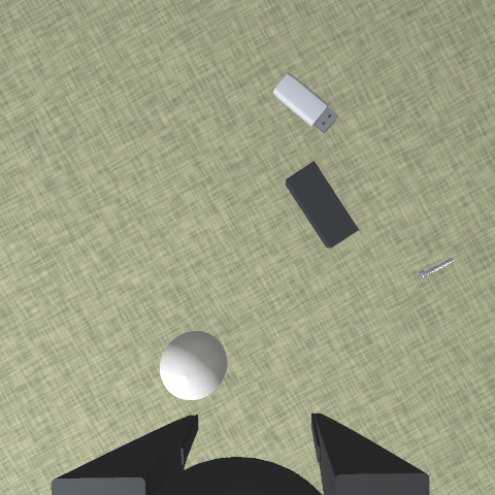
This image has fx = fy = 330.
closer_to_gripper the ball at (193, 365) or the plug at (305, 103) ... ball
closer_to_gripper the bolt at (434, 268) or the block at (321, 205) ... block
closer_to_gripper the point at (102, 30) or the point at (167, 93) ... point at (167, 93)
